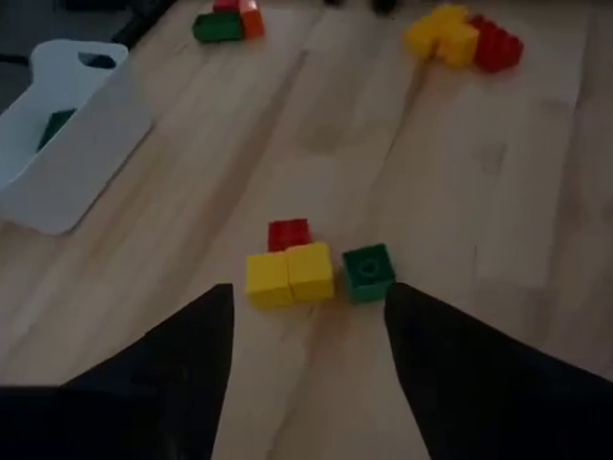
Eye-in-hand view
**Ignoring left-right and up-down, how far ahead of the fingers along the approach axis is the red block at <289, 231>? A rough figure will do.**
21cm

**lateral offset of the green block at <368, 267> from the gripper fingers? A rough figure will do.**
Right 5cm

**What depth does the camera see the green block at <368, 267> at? A rough figure will do.**
29cm

